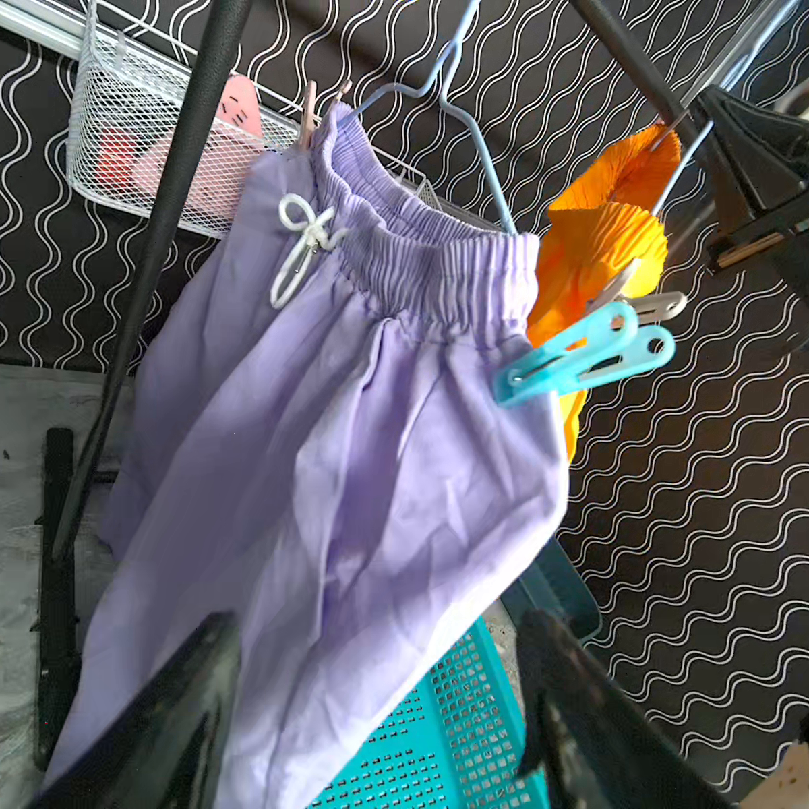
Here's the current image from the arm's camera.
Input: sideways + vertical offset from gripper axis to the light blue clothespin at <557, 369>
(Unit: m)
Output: Right by 0.076 m, up by 0.004 m.
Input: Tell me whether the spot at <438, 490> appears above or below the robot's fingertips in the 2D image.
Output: Above.
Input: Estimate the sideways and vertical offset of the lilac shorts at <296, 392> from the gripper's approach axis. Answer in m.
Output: Left by 0.049 m, down by 0.029 m.
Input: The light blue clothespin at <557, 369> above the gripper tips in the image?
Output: Yes.
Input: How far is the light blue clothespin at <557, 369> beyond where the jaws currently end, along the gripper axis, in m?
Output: 0.118 m.
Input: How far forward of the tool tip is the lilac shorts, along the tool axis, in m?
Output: 0.160 m.
